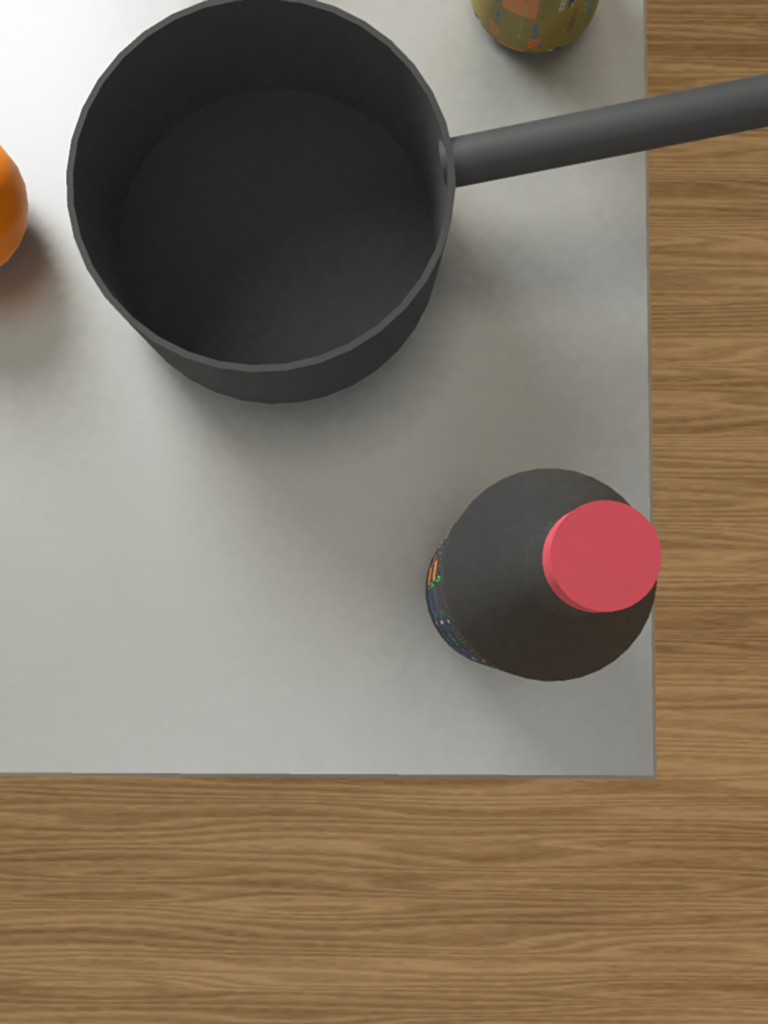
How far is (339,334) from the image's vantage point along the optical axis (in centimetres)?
66.3

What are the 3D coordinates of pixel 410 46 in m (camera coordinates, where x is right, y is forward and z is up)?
(0.014, 0.681, 0.240)

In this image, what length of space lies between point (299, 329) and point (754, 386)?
2.418 feet

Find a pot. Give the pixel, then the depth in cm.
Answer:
[305,187], 66.9 cm

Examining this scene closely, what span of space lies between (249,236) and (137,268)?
5.9 cm

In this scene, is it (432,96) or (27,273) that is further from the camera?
(27,273)

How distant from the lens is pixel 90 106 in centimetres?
57.9

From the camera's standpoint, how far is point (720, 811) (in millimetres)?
1244

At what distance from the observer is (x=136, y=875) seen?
123.6 cm

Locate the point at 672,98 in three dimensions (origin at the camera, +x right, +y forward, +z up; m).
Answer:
(0.123, 0.564, 0.176)

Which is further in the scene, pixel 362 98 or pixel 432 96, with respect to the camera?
pixel 362 98

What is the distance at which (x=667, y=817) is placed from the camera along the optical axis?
124.3cm

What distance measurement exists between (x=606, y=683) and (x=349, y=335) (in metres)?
0.215

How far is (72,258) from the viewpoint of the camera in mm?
670

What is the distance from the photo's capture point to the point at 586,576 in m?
0.355

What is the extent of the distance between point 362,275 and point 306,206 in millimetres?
45

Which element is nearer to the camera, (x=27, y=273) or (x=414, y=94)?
(x=414, y=94)

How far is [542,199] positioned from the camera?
2.210ft
